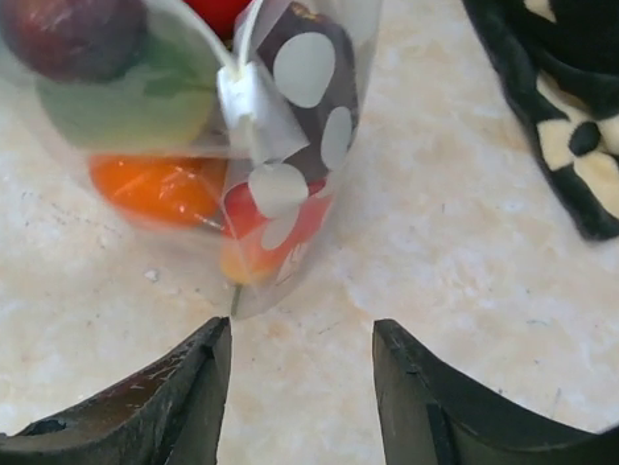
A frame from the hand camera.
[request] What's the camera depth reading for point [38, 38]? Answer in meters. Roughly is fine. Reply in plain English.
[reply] It's roughly 0.17 metres from the lens.
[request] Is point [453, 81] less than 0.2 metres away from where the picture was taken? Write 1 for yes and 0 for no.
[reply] 0
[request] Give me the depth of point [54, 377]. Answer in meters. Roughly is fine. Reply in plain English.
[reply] Roughly 0.29 metres.
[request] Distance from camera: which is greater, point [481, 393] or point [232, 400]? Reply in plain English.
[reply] Point [232, 400] is the farther one.
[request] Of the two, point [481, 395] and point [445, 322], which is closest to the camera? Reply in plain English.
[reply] Point [481, 395] is the nearer one.
